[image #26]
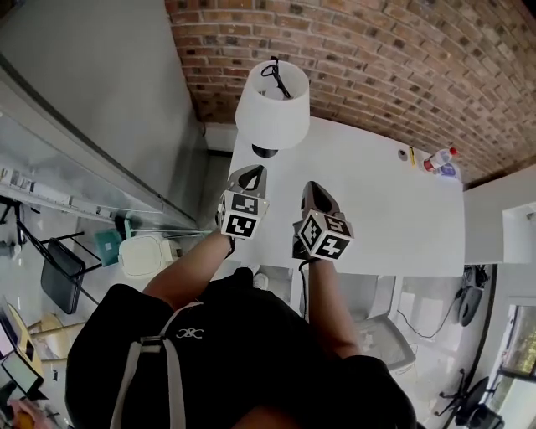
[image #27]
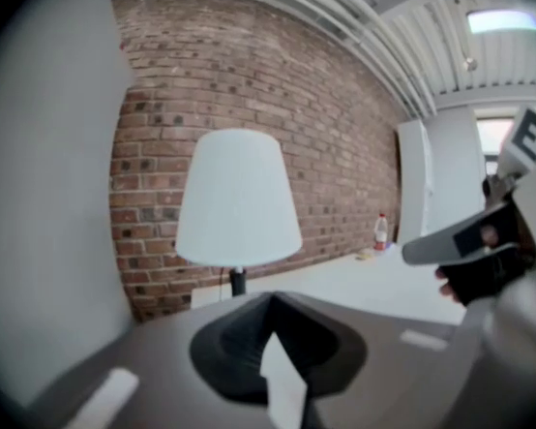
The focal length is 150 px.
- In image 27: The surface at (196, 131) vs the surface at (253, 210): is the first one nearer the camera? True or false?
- false
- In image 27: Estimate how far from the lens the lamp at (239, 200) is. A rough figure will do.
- About 0.17m.
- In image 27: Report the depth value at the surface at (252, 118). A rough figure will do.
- That's 0.56m.
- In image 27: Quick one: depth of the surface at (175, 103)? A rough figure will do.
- Depth: 0.43m.
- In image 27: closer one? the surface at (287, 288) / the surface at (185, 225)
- The surface at (185, 225) is the nearer one.
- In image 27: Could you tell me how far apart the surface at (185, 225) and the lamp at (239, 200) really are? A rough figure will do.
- approx 0.08m
